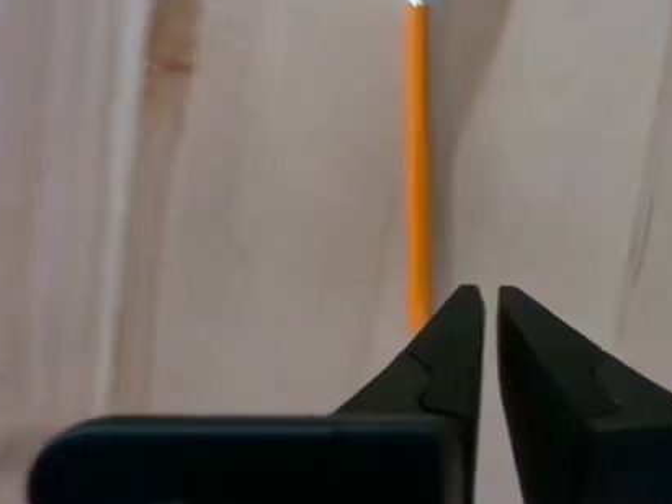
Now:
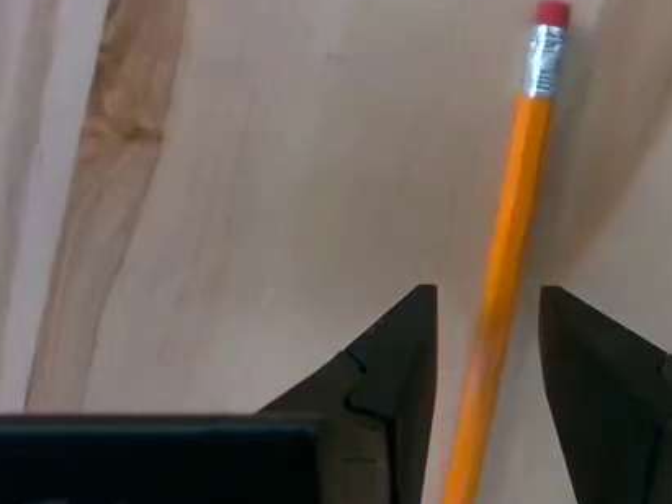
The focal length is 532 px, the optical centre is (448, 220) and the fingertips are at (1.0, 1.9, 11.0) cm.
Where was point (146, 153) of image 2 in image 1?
[181, 85]
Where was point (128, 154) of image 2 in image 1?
[170, 84]
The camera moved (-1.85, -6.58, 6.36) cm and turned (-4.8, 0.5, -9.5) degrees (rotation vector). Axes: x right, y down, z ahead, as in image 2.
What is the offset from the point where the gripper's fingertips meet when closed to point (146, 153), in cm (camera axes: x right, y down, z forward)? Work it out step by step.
Same point in image 1: (181, 85)
Lens distortion: small
Corrected for the turn = (181, 85) rotated by (4.8, -0.5, 9.5) degrees = (198, -9)
Shift in y = -9 - 153 = -162 px
Pixels from centre = -9 - 220 = -229 px
Depth = (focal length · move down - pixels from centre · move ahead) / shift = (532 · (-6.58) - (-229) · 6.36) / (-162) = (-3500.56 - (-1456.44)) / (-162) = -2044.12 / (-162) = 12.6 cm
Right of the camera = (x - centre x) · depth / focal length = (146 - 448) · 12.6 / 532 = -7.2 cm
Down from the camera = (y - centre y) · depth / focal length = (153 - 220) · 12.6 / 532 = -1.6 cm
Offset = (right, down, depth) - fingertips = (-7.2, -1.6, 12.6) - (1.0, 1.9, 11.0) = (-8.2, -3.5, 1.6) cm
Between the fingers? no
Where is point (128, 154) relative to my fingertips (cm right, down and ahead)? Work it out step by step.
Same point in image 1: (170, 84)
Lens distortion: small
Corrected for the turn = (170, 84) rotated by (4.8, -0.5, 9.5) degrees = (187, -12)
Shift in y = -12 - 154 = -166 px
Pixels from centre = -12 - 220 = -232 px
Depth = (focal length · move down - pixels from centre · move ahead) / shift = (532 · (-6.58) - (-232) · 6.36) / (-166) = (-3500.56 - (-1475.52)) / (-166) = -2025.04 / (-166) = 12.2 cm
Right of the camera = (x - centre x) · depth / focal length = (128 - 448) · 12.2 / 532 = -7.3 cm
Down from the camera = (y - centre y) · depth / focal length = (154 - 220) · 12.2 / 532 = -1.5 cm
Offset = (right, down, depth) - fingertips = (-7.3, -1.5, 12.2) - (1.0, 1.9, 11.0) = (-8.3, -3.4, 1.2) cm
Between the fingers? no
